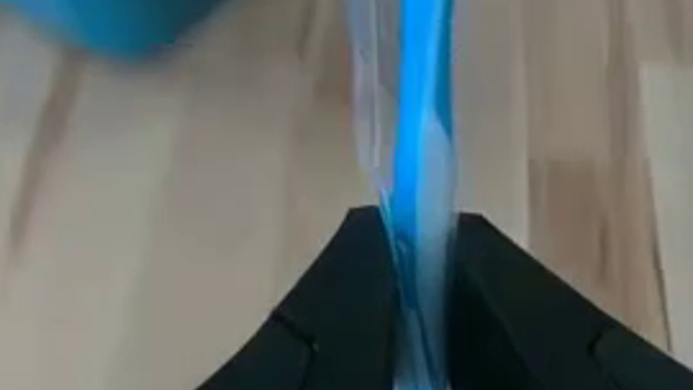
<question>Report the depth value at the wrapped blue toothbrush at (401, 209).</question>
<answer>That's 0.098 meters.</answer>
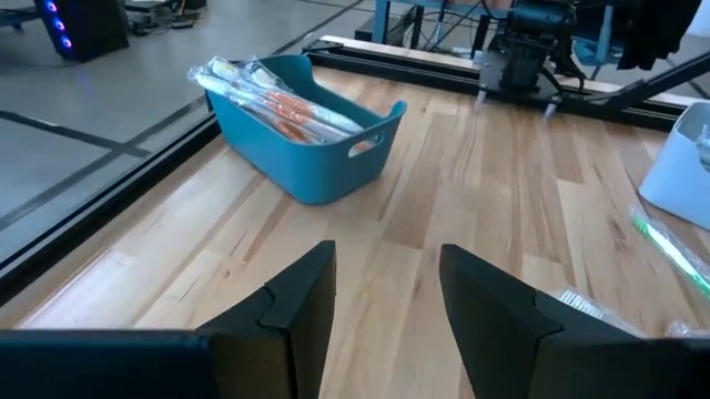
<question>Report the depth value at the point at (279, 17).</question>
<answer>That's 4.038 meters.</answer>
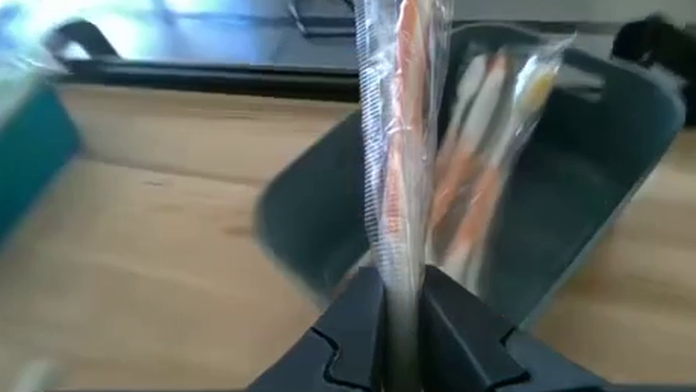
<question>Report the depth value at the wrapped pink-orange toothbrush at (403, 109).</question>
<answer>That's 0.106 meters.</answer>
